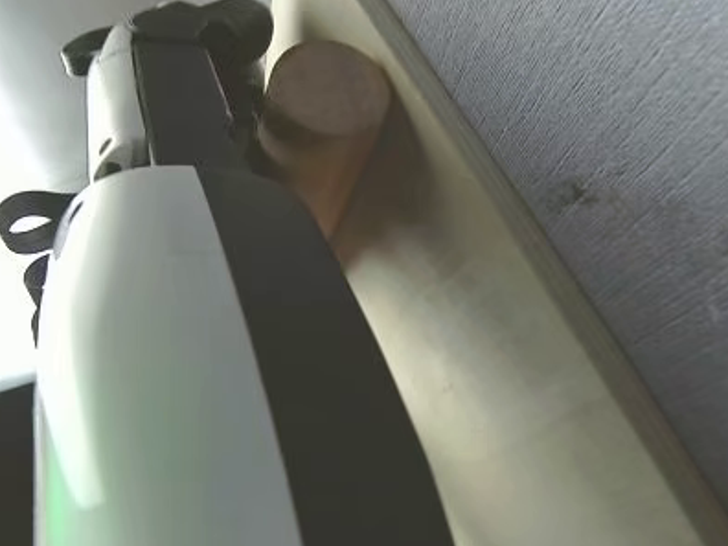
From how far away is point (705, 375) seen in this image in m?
0.091

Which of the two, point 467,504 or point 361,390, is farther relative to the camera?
point 467,504

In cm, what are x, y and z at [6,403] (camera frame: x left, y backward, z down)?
(33.7, -51.2, 12.4)

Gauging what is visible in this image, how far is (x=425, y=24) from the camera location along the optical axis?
0.123 meters

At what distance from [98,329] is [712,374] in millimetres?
86

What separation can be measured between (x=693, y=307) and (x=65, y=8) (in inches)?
10.59

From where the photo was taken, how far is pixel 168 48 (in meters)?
0.111

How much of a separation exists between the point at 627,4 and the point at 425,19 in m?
0.049

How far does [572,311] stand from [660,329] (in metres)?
0.015

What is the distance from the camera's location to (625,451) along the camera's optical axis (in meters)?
0.103

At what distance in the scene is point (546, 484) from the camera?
0.127 m

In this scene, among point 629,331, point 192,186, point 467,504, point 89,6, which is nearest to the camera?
point 192,186

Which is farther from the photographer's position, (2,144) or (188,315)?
(2,144)

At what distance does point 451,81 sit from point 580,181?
0.121 feet

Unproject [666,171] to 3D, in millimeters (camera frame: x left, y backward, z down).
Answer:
(-43, -86, -14)

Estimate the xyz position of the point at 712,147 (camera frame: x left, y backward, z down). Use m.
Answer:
(-0.045, -0.079, -0.016)

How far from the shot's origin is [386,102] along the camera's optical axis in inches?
4.98

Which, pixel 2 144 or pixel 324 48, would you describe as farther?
pixel 2 144

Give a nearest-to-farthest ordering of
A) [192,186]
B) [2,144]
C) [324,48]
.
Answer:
[192,186] → [324,48] → [2,144]

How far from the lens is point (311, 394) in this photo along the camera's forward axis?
6.0cm

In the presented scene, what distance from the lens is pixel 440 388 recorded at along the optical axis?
157mm

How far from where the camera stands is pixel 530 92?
10.4 centimetres
